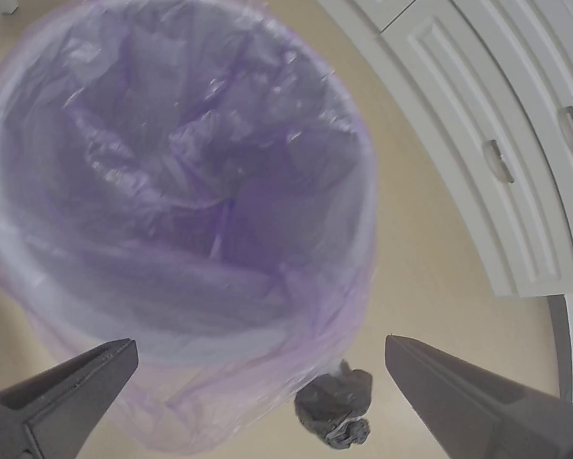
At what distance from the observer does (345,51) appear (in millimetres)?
593

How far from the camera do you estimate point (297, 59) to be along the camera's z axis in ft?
0.581

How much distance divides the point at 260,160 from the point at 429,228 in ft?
1.687

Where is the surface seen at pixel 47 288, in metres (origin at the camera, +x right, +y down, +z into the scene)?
(-0.093, 0.025, 0.082)

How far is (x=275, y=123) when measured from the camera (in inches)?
8.25

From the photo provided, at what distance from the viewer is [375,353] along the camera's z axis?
0.460 metres

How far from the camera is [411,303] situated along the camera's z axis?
1.720 ft

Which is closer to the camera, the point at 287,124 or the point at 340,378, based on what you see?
the point at 287,124

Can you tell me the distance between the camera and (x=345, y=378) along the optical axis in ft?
0.880

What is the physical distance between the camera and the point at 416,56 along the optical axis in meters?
0.521

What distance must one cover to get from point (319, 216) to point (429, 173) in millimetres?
593

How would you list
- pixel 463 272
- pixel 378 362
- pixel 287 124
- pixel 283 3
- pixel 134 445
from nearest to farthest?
pixel 287 124 → pixel 134 445 → pixel 378 362 → pixel 283 3 → pixel 463 272

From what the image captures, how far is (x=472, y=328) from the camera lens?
0.631 meters

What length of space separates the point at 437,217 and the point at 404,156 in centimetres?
16.7

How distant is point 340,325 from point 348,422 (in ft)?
0.548

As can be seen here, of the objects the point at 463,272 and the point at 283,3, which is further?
the point at 463,272

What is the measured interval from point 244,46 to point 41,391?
22.1 centimetres

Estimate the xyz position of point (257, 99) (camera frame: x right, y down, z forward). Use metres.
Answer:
(-0.022, -0.106, 0.208)

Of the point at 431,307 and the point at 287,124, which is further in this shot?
the point at 431,307

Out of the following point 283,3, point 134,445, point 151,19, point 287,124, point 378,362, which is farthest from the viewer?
point 283,3

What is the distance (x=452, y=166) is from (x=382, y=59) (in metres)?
0.322

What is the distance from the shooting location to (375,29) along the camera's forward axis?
21.65 inches

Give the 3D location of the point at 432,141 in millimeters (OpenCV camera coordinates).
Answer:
(376, -214, 631)
